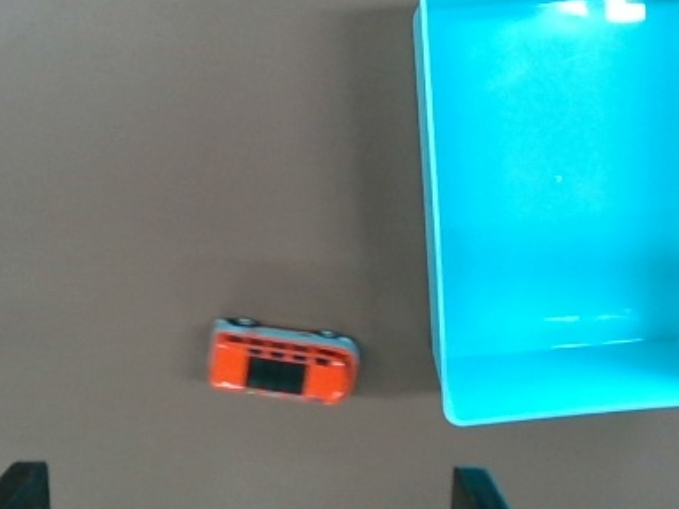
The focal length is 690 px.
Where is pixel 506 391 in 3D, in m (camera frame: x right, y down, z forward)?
(0.130, 0.107, 0.551)

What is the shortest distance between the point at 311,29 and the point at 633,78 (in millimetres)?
264

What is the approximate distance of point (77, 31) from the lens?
0.532 m

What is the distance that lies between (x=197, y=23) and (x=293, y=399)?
13.10 inches

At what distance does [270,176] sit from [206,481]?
0.290 meters

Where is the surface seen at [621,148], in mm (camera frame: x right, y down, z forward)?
(232, -88, 576)

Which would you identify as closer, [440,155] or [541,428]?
[440,155]

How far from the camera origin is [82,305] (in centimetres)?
58.8

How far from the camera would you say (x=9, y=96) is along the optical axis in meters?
0.542

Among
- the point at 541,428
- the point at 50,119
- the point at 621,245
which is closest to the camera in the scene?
the point at 50,119

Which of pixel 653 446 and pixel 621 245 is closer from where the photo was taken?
pixel 621 245

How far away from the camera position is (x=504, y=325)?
609 mm

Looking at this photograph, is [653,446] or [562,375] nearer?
[562,375]

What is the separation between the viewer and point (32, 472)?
0.455 feet

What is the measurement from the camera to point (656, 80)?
56.4cm

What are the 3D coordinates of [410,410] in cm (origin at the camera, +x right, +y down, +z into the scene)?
(6.3, 14.0, 62.6)

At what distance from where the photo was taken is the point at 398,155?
569 millimetres

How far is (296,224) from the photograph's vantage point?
58.0cm

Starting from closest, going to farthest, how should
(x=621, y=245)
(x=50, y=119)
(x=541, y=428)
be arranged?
(x=50, y=119)
(x=621, y=245)
(x=541, y=428)

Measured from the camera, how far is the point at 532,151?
57.4cm

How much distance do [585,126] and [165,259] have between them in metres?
0.368

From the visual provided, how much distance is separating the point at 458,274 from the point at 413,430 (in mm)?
150

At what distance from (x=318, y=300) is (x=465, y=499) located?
0.462 metres
